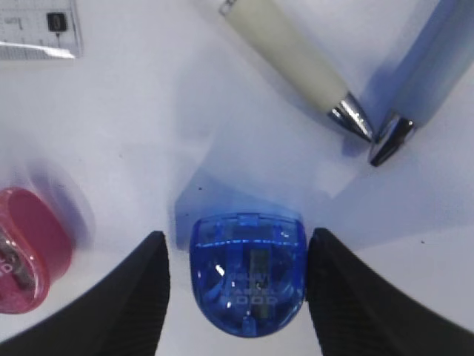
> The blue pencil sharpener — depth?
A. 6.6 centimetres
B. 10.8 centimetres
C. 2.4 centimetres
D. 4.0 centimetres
B. 10.8 centimetres
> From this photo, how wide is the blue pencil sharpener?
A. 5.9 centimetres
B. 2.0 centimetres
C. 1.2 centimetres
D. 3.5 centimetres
D. 3.5 centimetres
